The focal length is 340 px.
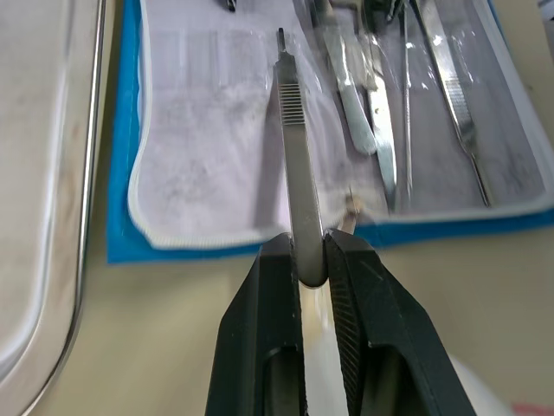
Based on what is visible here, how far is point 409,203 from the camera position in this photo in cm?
14.1

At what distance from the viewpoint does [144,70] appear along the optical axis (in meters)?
0.15

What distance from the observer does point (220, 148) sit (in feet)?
0.47

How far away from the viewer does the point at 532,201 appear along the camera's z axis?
0.14 m

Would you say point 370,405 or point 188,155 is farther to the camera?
point 188,155

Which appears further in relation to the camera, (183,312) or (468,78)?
(468,78)

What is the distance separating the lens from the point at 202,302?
13.2 centimetres

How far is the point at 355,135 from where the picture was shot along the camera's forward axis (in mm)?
149

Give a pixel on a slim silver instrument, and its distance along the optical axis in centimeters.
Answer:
(294, 156), 11.5 centimeters

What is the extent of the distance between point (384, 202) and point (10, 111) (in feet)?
0.59

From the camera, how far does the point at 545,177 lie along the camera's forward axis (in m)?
0.14

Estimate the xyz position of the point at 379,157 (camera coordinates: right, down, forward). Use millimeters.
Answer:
(44, -21, 147)

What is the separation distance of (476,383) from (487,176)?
8.5cm

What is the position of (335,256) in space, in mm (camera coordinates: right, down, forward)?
(15, 13, 87)

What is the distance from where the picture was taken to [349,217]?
0.14 m

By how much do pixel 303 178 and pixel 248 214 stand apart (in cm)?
3.5

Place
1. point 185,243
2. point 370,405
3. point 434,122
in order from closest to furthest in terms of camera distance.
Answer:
point 370,405
point 185,243
point 434,122

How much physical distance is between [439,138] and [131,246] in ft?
0.45
